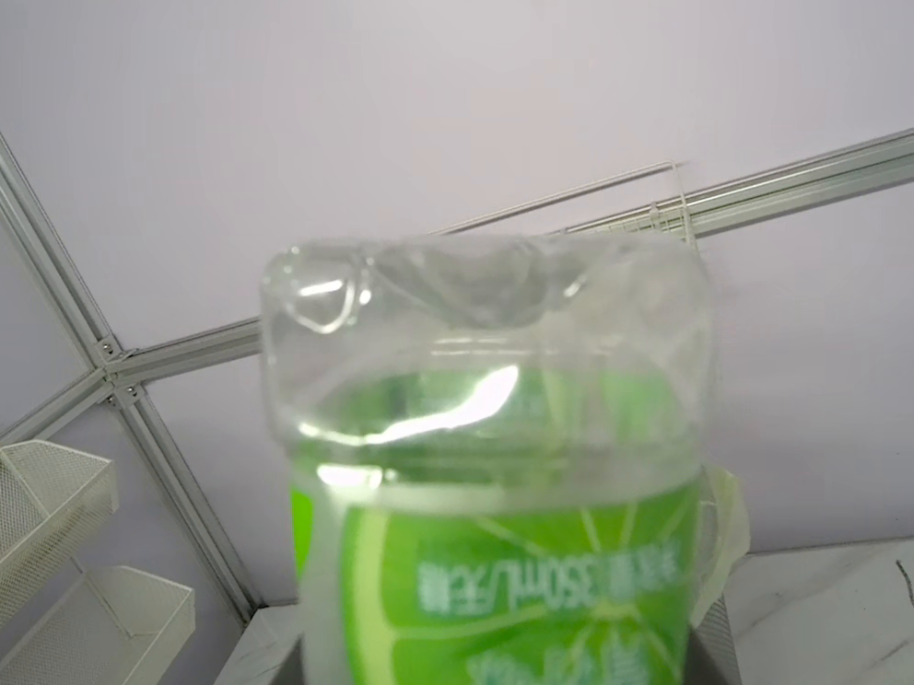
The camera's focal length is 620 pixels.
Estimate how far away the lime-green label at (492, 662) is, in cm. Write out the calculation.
True span ≈ 3.3 cm
Endpoints: (351, 662), (682, 662)
Apparent span = 682 − 351 = 331 px
Distance from the camera = focal length × true span / apparent span = 620 × 3.3 / 331 = 6.2 cm
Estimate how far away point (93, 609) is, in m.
0.718
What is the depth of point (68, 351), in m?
0.789
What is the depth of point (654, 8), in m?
0.527
